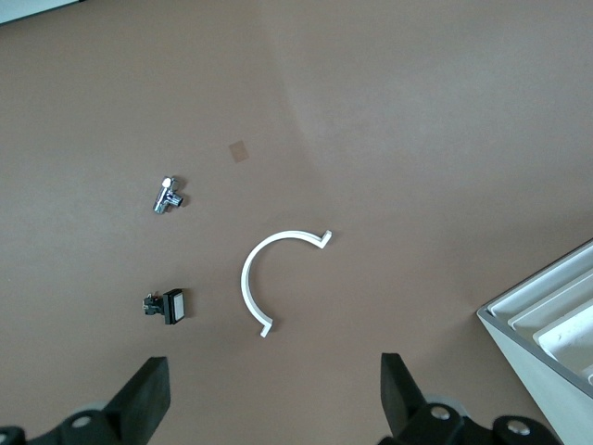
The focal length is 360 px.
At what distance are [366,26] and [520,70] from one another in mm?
245

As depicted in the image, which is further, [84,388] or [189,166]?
[84,388]

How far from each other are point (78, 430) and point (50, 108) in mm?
630

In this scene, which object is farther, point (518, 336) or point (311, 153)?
point (311, 153)

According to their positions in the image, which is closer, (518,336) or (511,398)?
(518,336)

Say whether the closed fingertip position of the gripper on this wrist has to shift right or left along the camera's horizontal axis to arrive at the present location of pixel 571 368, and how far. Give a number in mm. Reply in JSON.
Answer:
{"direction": "right", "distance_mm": 313}

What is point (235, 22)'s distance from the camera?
0.550 m

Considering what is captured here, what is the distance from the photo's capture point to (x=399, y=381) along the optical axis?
12.4 cm

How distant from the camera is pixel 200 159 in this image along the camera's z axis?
57.2cm

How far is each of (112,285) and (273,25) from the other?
49.2 cm

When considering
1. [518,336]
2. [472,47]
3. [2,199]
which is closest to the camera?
[518,336]

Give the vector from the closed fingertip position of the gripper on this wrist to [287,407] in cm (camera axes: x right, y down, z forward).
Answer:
(-1.0, 24.5, 44.3)

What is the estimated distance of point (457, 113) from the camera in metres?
0.554

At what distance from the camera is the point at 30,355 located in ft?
2.003

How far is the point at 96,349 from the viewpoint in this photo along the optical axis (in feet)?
1.991

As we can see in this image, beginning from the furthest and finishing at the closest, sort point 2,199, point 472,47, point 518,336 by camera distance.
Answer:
1. point 2,199
2. point 472,47
3. point 518,336

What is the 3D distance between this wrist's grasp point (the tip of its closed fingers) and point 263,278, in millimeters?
426

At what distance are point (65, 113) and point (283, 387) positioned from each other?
0.573 m

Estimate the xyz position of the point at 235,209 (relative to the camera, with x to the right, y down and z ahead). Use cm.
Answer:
(-10.2, -2.8, 57.8)

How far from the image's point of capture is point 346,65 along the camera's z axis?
0.552m

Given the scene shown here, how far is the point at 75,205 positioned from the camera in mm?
584

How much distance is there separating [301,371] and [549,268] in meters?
0.431

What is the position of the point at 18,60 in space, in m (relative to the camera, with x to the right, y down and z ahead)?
(-0.445, -0.262, 0.564)

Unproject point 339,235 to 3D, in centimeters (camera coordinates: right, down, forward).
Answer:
(6.4, 1.5, 57.7)

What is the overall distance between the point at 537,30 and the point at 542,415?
61.7 cm

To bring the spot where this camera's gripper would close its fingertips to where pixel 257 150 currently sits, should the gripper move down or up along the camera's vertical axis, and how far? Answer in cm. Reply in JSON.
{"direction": "up", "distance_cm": 18.2}

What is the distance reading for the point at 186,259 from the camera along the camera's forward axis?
0.588 metres
